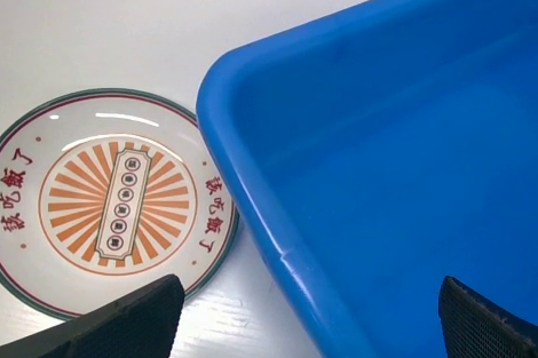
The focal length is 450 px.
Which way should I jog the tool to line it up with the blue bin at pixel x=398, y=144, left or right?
Right, as far as I can tell.
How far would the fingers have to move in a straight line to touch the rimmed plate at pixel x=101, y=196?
Looks like 28.8 cm.
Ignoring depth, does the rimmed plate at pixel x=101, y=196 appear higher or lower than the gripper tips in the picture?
The rimmed plate at pixel x=101, y=196 is higher in the picture.
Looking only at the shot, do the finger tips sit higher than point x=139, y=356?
Yes.
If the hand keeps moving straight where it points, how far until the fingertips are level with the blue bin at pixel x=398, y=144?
27.6 cm or so.
